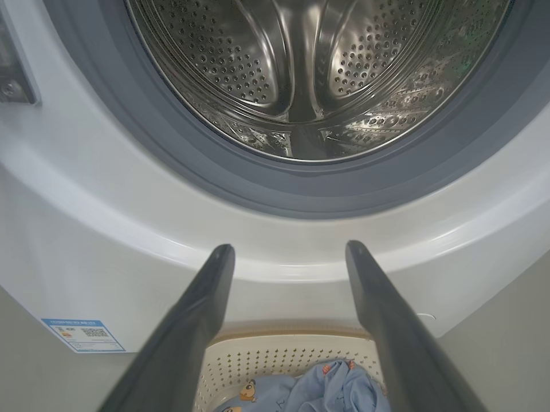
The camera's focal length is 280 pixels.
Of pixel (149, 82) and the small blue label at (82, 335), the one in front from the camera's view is pixel (149, 82).
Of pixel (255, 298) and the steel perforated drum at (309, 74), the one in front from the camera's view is pixel (255, 298).
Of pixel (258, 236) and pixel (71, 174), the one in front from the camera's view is pixel (71, 174).
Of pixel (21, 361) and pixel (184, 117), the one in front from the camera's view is pixel (184, 117).
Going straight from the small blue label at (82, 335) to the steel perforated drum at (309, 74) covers 49.5 cm.
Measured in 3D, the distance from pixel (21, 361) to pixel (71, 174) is 37.8 cm.
